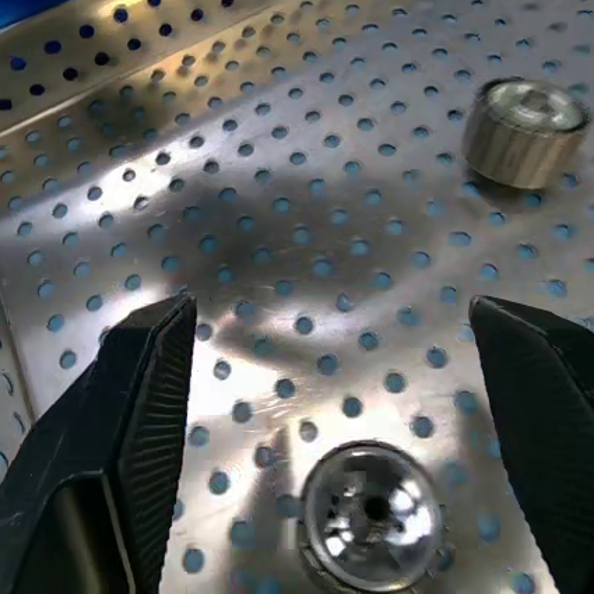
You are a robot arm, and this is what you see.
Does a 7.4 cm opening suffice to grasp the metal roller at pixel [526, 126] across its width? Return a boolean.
true
